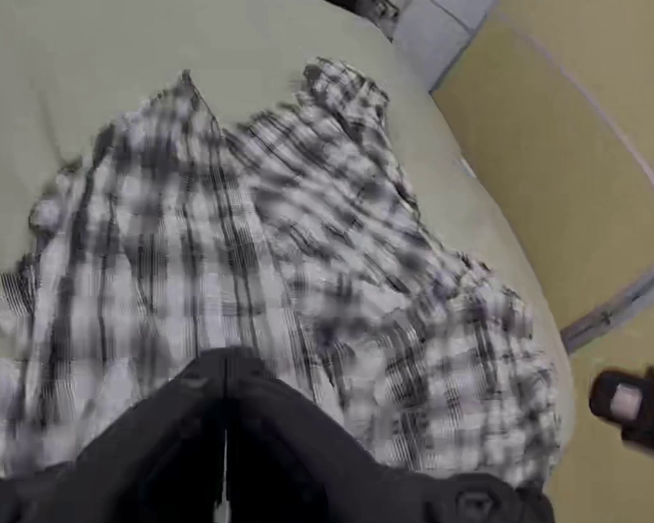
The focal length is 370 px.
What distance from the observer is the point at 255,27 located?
0.600 meters

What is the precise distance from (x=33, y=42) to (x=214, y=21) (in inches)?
13.28

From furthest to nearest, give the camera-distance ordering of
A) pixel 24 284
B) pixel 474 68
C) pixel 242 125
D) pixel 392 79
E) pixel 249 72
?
pixel 474 68
pixel 392 79
pixel 249 72
pixel 242 125
pixel 24 284

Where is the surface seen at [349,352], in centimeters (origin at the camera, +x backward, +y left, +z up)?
(-28.3, -2.0, -7.1)

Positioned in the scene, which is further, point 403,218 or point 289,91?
point 289,91

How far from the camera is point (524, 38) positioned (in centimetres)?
93.3

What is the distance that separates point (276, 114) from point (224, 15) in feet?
1.167

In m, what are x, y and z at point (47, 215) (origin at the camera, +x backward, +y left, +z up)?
(-0.226, 0.217, 0.030)

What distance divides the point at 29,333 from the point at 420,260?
1.146ft

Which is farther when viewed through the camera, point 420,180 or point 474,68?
point 474,68

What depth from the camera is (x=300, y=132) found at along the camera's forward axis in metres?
0.419

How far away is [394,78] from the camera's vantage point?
787mm

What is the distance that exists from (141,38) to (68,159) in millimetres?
284

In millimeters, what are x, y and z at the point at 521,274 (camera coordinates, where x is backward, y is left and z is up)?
(-562, -322, -32)

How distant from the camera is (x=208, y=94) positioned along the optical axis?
0.417m

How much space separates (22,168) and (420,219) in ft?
1.546

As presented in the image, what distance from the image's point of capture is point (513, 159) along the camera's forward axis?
1005mm

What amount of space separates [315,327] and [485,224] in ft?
1.378

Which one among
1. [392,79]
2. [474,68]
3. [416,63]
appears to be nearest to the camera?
[392,79]

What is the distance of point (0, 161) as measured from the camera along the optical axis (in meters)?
0.225

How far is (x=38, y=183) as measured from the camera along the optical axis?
0.240 meters

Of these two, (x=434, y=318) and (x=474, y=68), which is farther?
(x=474, y=68)

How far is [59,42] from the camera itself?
1.093 feet
